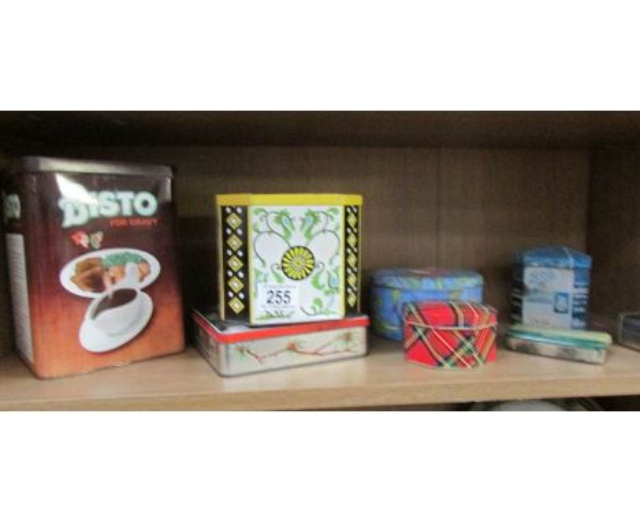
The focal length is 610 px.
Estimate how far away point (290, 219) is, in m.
0.573
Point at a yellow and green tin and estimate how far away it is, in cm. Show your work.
Location: (289, 257)
Edge pixels: (219, 265), (360, 249)
Apparent span = √((360 - 219)² + (265 - 249)²) = 142 px
Real span ≈ 13.3 cm
Distance from the camera = focal length · real span / apparent span = 610 · 13.3 / 142 = 57.1 cm
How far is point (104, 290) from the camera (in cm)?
56.6
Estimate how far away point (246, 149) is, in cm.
74.7
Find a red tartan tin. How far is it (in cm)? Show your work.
Location: (450, 334)
Edge pixels: (405, 332), (495, 335)
Apparent span = √((495 - 405)² + (335 - 332)²) = 90 px
Real span ≈ 8.5 cm
Distance from the camera = focal length · real span / apparent span = 610 · 8.5 / 90 = 57.6 cm
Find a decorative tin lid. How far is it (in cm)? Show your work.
Location: (267, 332)
Edge pixels: (196, 323), (368, 324)
Apparent span = √((368 - 196)² + (324 - 323)²) = 172 px
Real span ≈ 15.8 cm
Distance from the camera = focal length · real span / apparent span = 610 · 15.8 / 172 = 56.0 cm
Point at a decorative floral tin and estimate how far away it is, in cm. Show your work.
Location: (278, 343)
Edge pixels: (197, 346), (365, 340)
Apparent span = √((365 - 197)² + (346 - 340)²) = 168 px
Real span ≈ 15.8 cm
Distance from the camera = focal length · real span / apparent span = 610 · 15.8 / 168 = 57.4 cm
